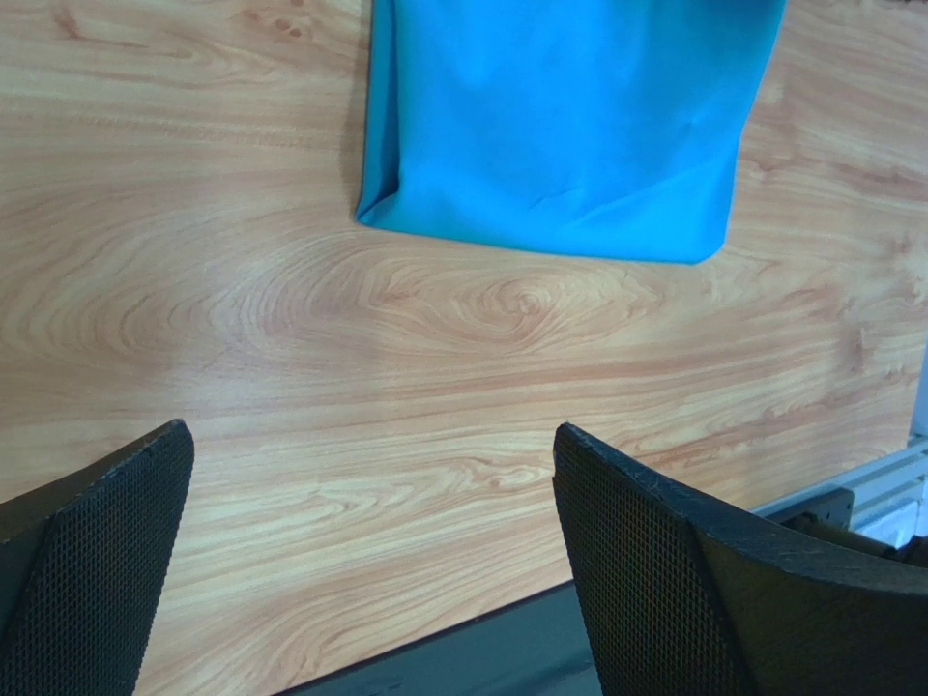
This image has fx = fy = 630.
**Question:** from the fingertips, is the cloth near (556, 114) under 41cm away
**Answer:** yes

